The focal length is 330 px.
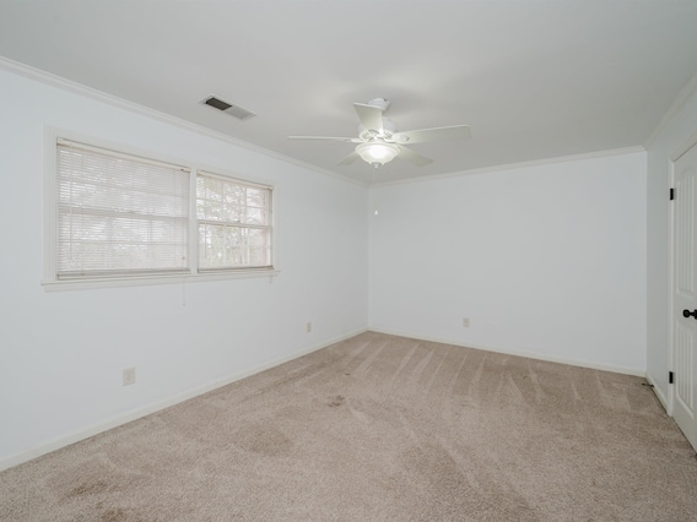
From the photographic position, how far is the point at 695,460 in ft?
7.10

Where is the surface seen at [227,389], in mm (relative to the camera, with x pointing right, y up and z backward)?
(-1194, -1265, -3238)

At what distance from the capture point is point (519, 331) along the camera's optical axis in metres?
4.40

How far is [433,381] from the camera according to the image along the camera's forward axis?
3503 mm

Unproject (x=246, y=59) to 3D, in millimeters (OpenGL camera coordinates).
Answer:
(-625, 1225, -2001)

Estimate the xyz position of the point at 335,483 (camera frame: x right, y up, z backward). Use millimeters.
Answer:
(-79, -1318, -1951)

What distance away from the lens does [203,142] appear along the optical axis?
314cm

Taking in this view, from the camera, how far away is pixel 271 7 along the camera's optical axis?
159 centimetres

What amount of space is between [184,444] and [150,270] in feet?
4.59

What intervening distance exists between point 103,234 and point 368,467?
2.54 m

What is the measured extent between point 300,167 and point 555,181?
126 inches

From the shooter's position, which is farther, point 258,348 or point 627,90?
point 258,348

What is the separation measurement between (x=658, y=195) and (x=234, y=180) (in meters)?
4.20

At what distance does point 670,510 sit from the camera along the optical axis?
5.78ft

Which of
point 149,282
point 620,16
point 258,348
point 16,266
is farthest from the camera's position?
point 258,348

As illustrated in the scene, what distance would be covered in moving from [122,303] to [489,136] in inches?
142

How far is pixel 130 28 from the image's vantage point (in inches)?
68.2

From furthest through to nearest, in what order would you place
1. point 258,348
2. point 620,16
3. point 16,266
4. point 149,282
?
point 258,348
point 149,282
point 16,266
point 620,16

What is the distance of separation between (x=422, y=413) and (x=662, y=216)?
288 centimetres

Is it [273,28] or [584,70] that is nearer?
[273,28]

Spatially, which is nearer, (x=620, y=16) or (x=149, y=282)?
(x=620, y=16)

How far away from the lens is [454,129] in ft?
6.89

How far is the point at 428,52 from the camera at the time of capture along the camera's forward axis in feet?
6.29
